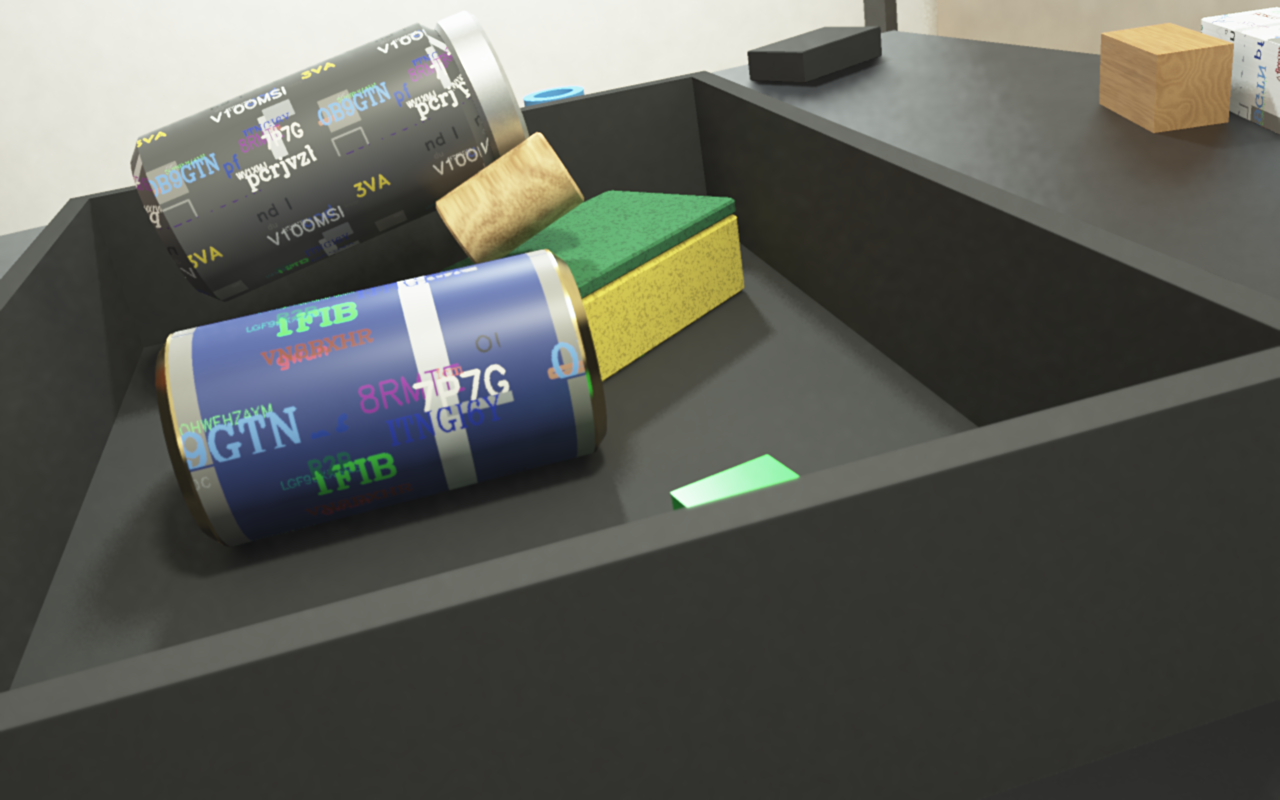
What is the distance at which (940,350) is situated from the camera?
0.356 m

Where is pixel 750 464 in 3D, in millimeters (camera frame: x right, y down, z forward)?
(28, 16, 287)

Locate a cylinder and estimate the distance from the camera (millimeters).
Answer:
(509, 201), 404 millimeters

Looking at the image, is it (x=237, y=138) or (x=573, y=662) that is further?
(x=237, y=138)

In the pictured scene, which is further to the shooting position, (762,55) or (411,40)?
(762,55)

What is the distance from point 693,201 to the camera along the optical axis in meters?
0.465

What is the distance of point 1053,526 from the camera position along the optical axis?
197mm

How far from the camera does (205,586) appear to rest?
0.328 meters

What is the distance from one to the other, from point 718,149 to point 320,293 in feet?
0.661

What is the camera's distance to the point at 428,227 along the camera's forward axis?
0.542 m

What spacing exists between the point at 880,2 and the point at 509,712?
3.270m

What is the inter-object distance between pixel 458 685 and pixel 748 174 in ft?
1.181

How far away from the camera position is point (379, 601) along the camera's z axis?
0.176 m

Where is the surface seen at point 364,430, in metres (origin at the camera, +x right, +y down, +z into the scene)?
(-0.077, 0.009, 0.317)

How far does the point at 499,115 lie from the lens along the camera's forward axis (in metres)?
0.410

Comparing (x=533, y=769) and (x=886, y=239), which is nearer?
(x=533, y=769)

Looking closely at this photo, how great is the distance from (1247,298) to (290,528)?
10.11 inches

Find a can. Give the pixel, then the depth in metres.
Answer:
(379, 396), 0.317 metres

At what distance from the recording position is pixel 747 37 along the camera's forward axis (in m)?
3.460
